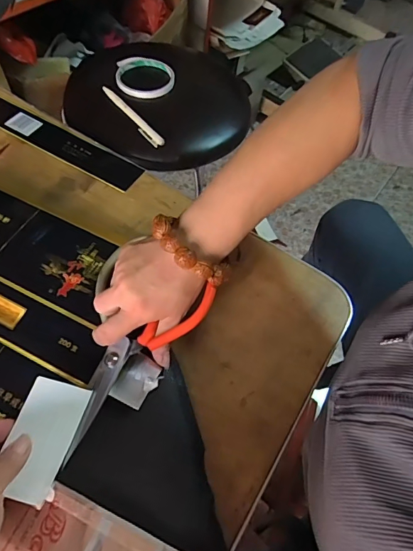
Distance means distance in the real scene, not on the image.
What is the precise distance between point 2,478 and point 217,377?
185 mm

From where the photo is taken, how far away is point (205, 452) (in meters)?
0.362

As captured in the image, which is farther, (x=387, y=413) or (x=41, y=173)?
(x=41, y=173)

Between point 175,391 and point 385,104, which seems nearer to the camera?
point 385,104

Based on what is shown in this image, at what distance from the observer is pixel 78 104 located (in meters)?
0.553

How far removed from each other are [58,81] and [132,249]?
46.6 centimetres

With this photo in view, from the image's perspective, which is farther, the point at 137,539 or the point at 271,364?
the point at 271,364

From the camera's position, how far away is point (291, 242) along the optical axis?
114.6 centimetres

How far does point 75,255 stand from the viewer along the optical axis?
424 millimetres

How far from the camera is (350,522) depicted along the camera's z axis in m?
0.239

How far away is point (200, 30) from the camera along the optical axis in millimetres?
936

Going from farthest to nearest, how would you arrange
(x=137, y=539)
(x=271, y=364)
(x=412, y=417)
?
(x=271, y=364), (x=137, y=539), (x=412, y=417)

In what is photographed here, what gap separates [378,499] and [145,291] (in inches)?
8.21

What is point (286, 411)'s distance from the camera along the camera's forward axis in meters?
0.382

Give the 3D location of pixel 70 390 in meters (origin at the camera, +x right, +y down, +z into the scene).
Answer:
(-0.110, 0.092, 0.343)

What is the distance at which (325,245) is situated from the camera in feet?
1.994

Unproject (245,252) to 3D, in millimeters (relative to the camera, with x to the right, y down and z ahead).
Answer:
(44, -26, 456)

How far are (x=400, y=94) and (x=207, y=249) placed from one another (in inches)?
7.32

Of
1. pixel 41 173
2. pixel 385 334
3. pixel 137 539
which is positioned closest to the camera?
pixel 385 334

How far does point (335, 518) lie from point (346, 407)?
63 mm

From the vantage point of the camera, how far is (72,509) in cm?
33.0

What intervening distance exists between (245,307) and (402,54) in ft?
0.868

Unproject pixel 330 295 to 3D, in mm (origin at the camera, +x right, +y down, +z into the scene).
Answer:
(134, 21, 441)
